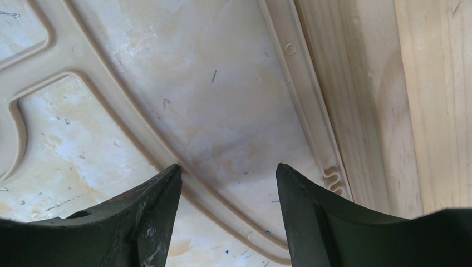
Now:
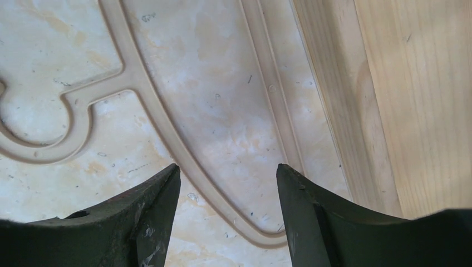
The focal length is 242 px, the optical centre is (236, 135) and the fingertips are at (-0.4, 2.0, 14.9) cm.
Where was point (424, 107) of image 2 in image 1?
[467, 109]
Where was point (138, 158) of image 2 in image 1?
[58, 191]
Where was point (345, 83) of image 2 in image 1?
[359, 86]
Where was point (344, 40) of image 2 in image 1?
[362, 12]
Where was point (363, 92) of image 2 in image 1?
[389, 100]
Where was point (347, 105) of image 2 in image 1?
[361, 119]
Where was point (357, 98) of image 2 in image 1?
[379, 111]
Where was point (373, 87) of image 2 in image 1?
[406, 93]
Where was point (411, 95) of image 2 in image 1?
[450, 93]
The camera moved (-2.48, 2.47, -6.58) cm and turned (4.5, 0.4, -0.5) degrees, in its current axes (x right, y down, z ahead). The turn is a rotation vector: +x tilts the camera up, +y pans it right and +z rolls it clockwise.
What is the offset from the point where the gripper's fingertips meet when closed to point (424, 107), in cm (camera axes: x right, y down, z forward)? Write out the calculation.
In image 1: (467, 109)
Lens distortion: small
Without the rotation = (467, 109) rotated by (-4.5, -0.4, 0.5) degrees = (463, 130)
Shift in x = 463 - 424 = 39 px
Pixels from centre = 463 - 236 = 227 px
Depth = (focal length * move right - pixels from centre * move ahead) / shift = (242 * (-2.48) - 227 * (-6.58)) / 39 = (-600.16 - (-1493.66)) / 39 = 893.5 / 39 = 22.9 cm
Right of the camera ≈ 18.2 cm
Down from the camera ≈ -2.7 cm
From the fingertips = (right, down, depth) - fingertips = (18.2, -2.7, 22.9) - (-0.4, 2.0, 14.9) = (18.6, -4.7, 8.0) cm
Between the fingers? no
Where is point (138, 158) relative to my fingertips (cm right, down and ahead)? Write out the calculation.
In image 1: (58, 191)
Lens distortion: small
Without the rotation = (58, 191) rotated by (-4.5, -0.4, 0.5) degrees = (51, 210)
Shift in x = 51 - 138 = -87 px
Pixels from centre = 51 - 236 = -185 px
Depth = (focal length * move right - pixels from centre * move ahead) / shift = (242 * (-2.48) - (-185) * (-6.58)) / (-87) = (-600.16 - 1217.3) / (-87) = -1817.46 / (-87) = 20.9 cm
Right of the camera = (x - centre x) * depth / focal length = (138 - 236) * 20.9 / 242 = -8.5 cm
Down from the camera = (y - centre y) * depth / focal length = (158 - 135) * 20.9 / 242 = 2.0 cm
From the fingertips = (right, down, depth) - fingertips = (-8.5, 2.0, 20.9) - (-0.4, 2.0, 14.9) = (-8.1, 0.0, 6.0) cm
Between the fingers? no
